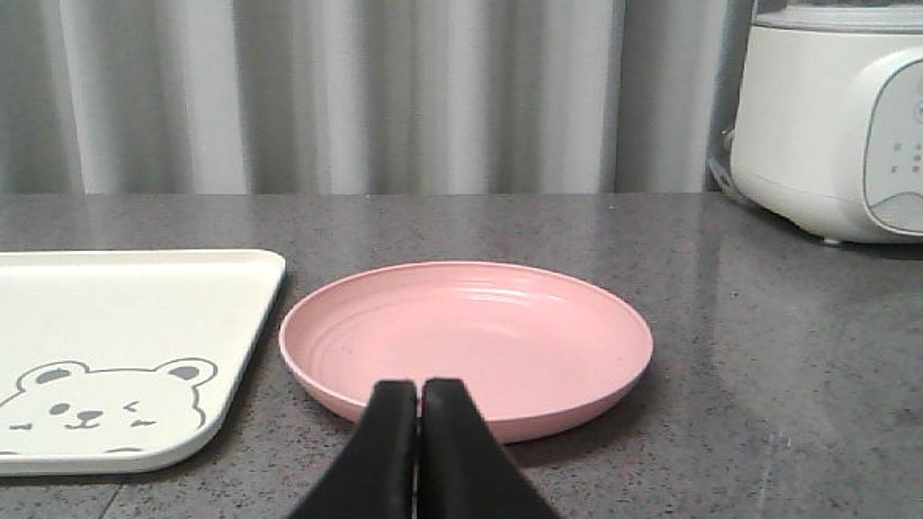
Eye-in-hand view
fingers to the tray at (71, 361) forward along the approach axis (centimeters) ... 28.6
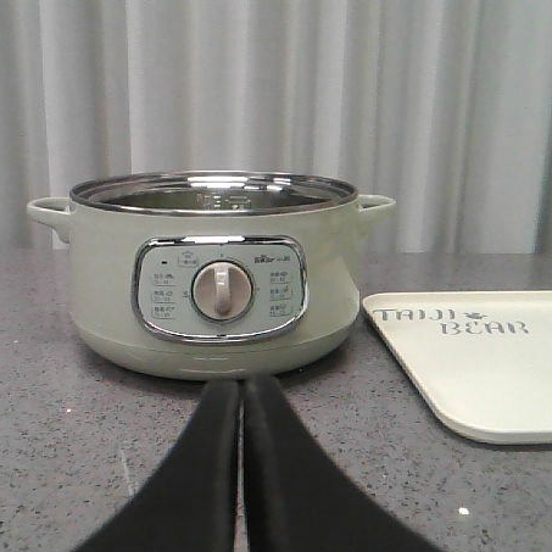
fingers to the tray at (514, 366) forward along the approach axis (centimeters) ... 30.6
